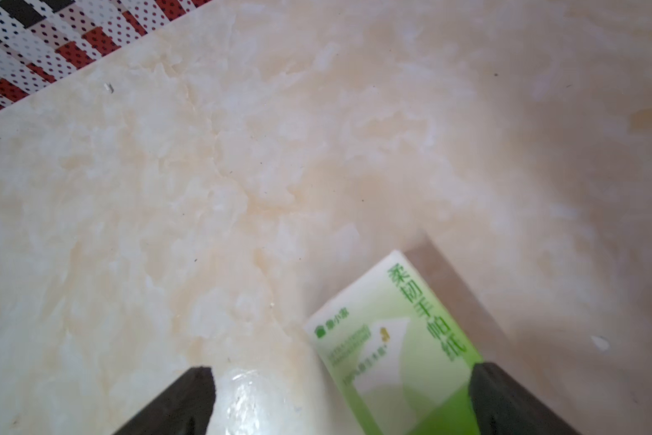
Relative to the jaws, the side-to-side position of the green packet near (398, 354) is 2 centimetres right.
